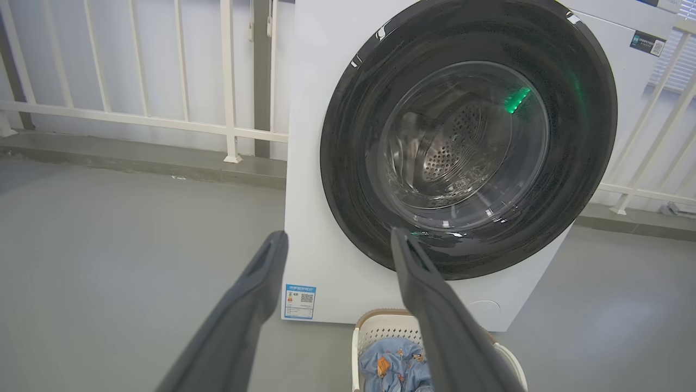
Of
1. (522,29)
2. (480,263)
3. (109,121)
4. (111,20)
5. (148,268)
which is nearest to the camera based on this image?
(522,29)

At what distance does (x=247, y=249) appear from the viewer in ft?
2.629

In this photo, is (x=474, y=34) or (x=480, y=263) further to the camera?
(x=480, y=263)

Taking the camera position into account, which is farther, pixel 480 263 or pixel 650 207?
pixel 650 207

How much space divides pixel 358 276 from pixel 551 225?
1.164 feet

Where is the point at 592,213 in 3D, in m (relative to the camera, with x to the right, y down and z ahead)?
(1.180, 0.118, 1.257)

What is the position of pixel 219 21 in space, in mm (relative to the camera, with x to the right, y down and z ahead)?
(-457, -599, 953)

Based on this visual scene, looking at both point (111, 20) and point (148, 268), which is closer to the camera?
point (148, 268)

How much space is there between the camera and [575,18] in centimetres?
32.7

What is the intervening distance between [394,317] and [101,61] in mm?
1365

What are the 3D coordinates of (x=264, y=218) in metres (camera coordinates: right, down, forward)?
(-0.291, 0.107, 0.959)

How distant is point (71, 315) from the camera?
0.536 metres

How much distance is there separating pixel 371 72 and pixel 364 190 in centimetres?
18.1

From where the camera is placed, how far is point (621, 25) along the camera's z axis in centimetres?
36.2

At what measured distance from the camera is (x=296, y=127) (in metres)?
0.407

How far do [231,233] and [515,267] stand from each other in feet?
2.555

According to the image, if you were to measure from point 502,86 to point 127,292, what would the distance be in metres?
0.870

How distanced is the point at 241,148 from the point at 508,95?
3.372ft

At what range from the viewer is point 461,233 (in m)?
0.487

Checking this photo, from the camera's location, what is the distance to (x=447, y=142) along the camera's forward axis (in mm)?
457

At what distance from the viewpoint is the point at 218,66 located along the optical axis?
1.028 meters

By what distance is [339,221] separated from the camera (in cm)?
45.1

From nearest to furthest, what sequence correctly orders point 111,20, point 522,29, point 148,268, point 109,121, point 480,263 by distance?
point 522,29 < point 480,263 < point 148,268 < point 111,20 < point 109,121
